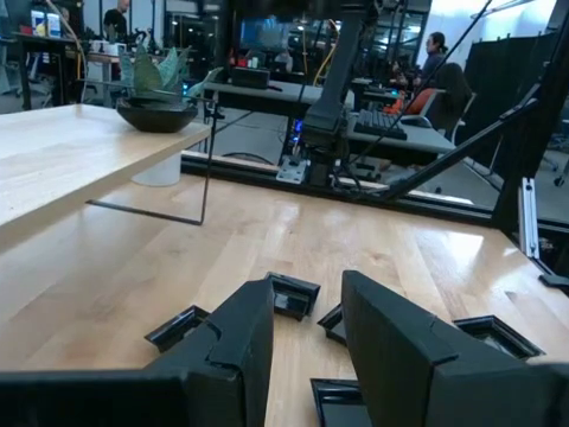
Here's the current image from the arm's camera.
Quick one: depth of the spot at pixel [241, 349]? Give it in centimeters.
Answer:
Approximately 6.4 cm.
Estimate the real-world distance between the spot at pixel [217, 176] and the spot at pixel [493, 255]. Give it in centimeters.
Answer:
Approximately 51.8 cm.
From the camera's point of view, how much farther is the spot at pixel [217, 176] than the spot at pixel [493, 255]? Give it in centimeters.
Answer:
Approximately 16.0 cm.
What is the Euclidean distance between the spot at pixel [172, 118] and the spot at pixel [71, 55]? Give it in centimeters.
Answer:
Approximately 362.7 cm.
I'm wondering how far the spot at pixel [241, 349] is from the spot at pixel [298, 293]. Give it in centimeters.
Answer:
Approximately 35.7 cm.
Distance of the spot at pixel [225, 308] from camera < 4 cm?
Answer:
No.
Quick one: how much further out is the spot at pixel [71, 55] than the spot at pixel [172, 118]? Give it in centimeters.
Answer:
Approximately 289.0 cm.
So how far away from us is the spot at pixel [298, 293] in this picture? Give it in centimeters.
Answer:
Approximately 41.4 cm.
